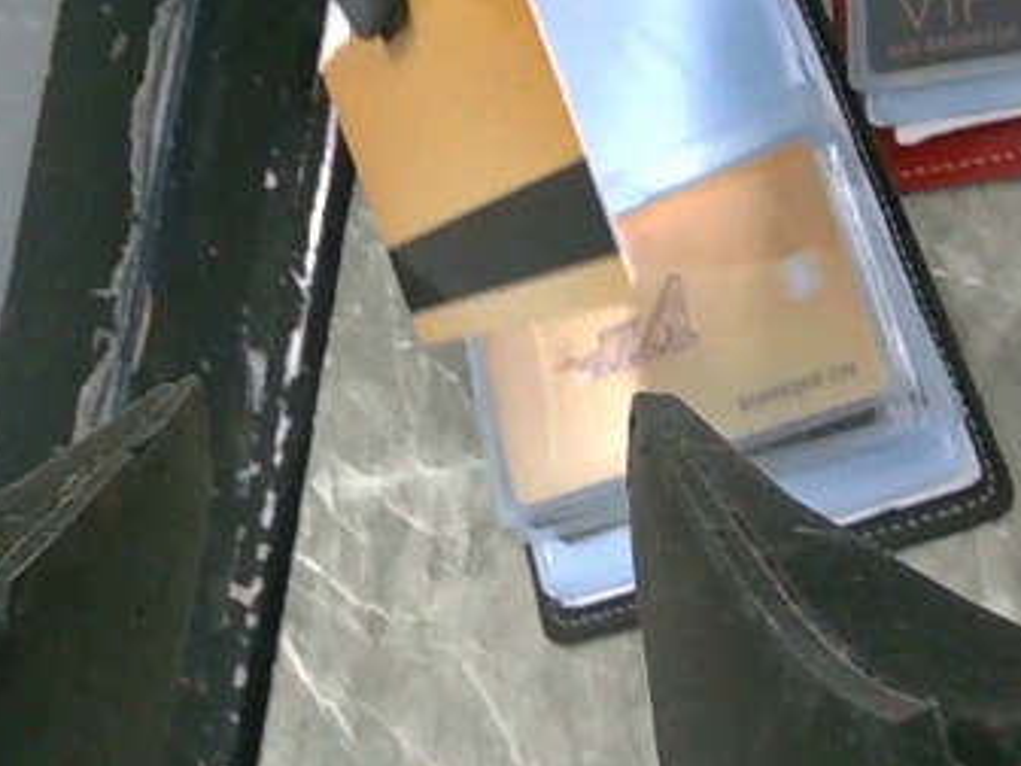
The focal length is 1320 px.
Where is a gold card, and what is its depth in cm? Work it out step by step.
Position in the image: (745, 332)
Endpoints: (491, 387), (857, 265)
Size in pixels = √((857 - 491)² + (387 - 265)²) = 386 px
Real size ≈ 8.6 cm
Depth = focal length × real size / size in pixels = 1320 × 8.6 / 386 = 29.4 cm
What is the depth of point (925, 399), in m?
0.25
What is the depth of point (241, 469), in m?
0.35
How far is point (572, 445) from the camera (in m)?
0.29
